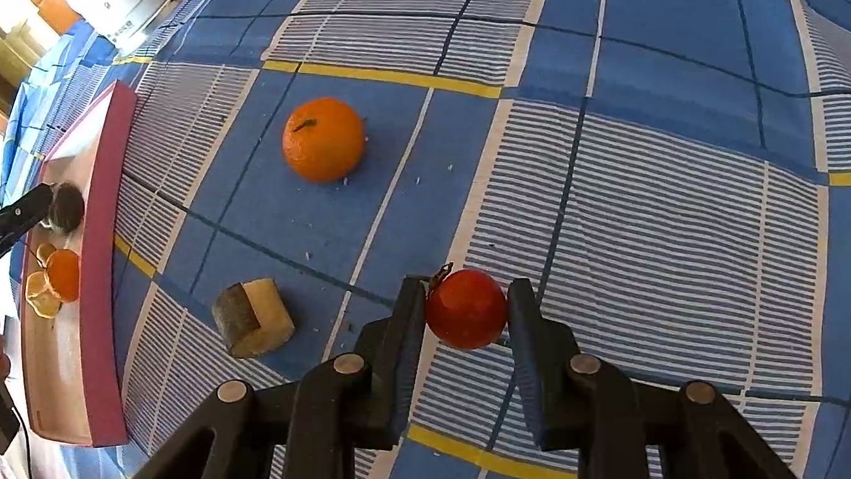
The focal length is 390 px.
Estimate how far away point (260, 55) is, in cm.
23.6
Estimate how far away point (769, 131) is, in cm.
15.1
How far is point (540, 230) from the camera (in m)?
0.156
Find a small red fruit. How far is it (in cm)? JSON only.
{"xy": [468, 311], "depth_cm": 11.1}
